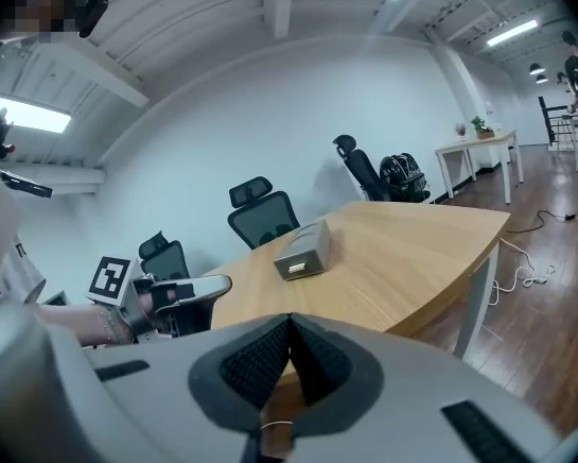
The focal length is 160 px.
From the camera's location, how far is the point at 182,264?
125.1 cm

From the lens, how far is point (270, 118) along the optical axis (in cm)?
153.4

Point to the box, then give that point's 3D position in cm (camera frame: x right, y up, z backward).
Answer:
(302, 252), at (3.2, -4.8, -36.9)

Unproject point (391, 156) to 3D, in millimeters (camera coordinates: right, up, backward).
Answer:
(972, 716, -1296)

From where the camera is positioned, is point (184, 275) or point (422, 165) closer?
point (184, 275)

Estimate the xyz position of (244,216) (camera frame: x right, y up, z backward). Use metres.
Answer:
(-0.338, 0.118, -1.190)

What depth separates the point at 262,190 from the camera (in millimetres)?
1263

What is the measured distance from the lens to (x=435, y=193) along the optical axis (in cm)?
177.6

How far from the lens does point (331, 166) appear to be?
5.446 feet

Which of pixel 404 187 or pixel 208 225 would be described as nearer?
pixel 404 187

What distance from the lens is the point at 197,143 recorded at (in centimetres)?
152.3

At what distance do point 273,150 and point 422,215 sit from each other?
1564 mm

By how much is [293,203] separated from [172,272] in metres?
1.373

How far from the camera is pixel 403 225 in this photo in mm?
385

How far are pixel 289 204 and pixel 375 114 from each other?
162.4 cm

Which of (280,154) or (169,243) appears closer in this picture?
(169,243)

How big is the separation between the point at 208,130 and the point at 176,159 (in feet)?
1.616

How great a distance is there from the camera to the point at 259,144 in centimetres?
157.9
